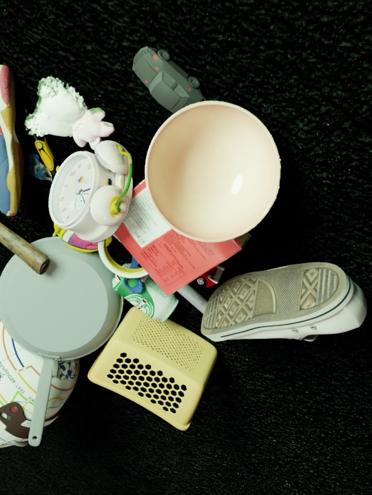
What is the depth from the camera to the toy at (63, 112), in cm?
80.4
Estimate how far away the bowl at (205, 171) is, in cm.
71.5
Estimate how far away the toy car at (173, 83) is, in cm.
70.3
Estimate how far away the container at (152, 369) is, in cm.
105.3
